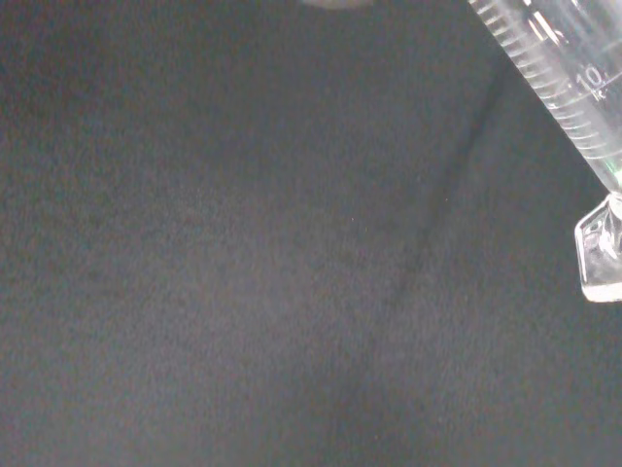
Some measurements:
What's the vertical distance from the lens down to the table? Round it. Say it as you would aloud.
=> Twenty-nine centimetres.
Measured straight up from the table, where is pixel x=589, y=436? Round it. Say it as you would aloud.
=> Zero centimetres.
